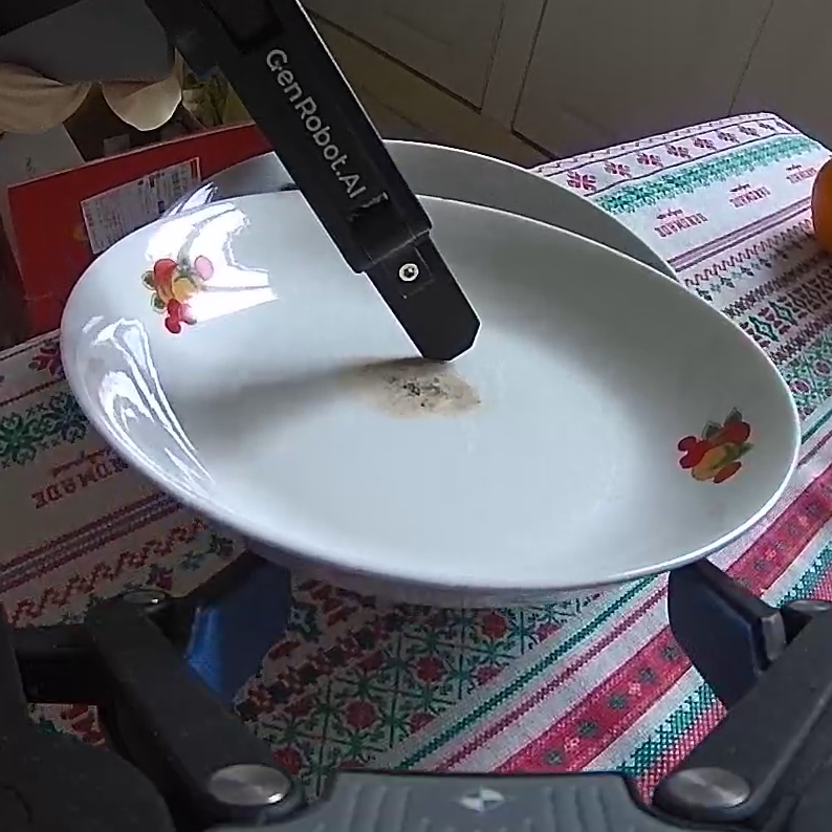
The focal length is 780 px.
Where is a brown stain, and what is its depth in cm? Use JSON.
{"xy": [404, 386], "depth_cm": 17.3}
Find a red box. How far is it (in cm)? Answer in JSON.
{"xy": [73, 211], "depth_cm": 66.0}
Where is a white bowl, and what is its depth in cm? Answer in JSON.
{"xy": [609, 434], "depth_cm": 17.4}
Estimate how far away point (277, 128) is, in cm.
14.1
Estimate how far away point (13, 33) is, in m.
0.148
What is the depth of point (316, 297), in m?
0.186
